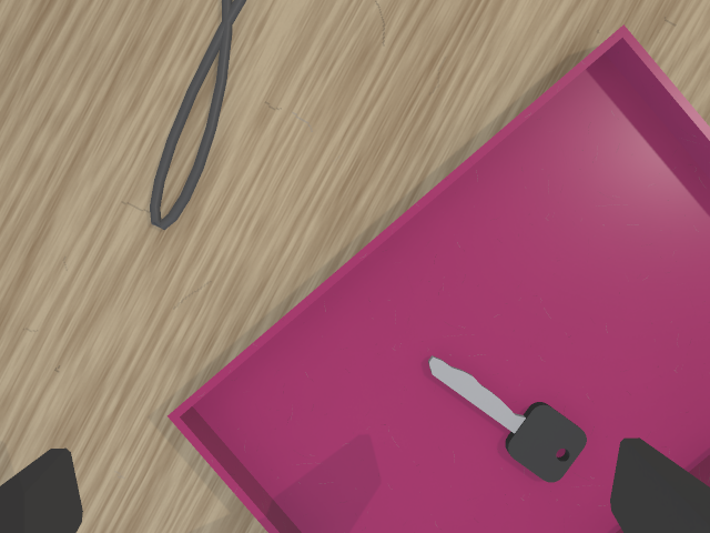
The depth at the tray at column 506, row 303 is 6.3 inches.
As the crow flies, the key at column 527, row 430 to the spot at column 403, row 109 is 4.1 inches.
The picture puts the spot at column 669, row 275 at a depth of 6.3 inches.
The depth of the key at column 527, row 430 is 6.2 inches.
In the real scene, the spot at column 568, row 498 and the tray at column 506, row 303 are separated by 2.5 inches, point to point.
